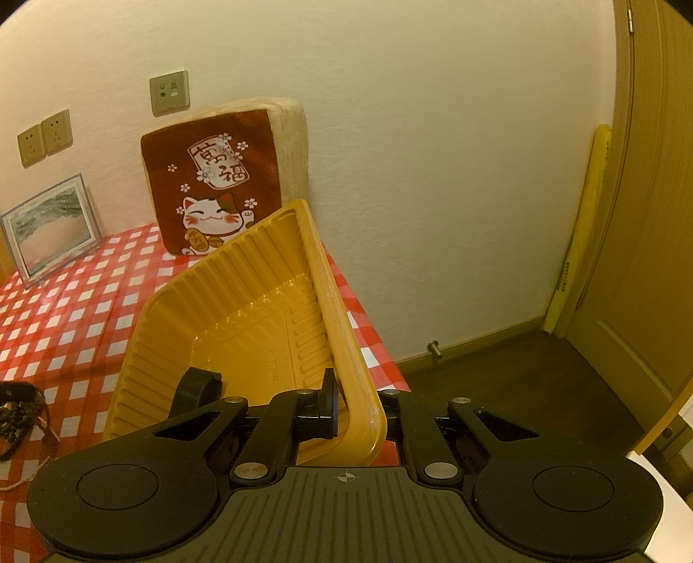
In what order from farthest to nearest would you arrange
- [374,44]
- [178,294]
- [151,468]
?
[374,44] → [178,294] → [151,468]

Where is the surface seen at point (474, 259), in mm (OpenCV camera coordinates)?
(431, -132, 1016)

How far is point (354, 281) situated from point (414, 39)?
2.198 feet

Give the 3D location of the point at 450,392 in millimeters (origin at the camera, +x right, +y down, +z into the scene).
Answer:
(407, 360, 1168)

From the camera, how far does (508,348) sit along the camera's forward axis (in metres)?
1.322

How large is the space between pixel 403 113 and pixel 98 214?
0.753m

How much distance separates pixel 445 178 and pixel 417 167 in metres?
0.097

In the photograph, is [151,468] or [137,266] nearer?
[151,468]

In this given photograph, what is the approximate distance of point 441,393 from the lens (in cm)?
116.9

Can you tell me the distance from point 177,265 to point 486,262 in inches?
37.62

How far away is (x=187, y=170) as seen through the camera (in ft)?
1.346

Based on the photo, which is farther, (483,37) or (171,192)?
(483,37)

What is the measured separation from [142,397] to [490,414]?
24.8 cm

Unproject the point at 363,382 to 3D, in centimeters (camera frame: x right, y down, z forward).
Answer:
(0.6, 2.8, 10.6)

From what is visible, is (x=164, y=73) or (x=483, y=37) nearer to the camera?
(x=164, y=73)

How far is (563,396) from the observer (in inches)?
42.45

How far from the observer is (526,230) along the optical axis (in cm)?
102.0

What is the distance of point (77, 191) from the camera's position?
1.575 feet

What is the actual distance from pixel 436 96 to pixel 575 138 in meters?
0.648

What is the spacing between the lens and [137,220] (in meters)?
0.612

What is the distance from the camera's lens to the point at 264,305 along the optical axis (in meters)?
0.291

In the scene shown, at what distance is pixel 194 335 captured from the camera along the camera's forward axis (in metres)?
0.318

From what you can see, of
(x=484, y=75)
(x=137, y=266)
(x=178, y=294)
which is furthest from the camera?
(x=484, y=75)
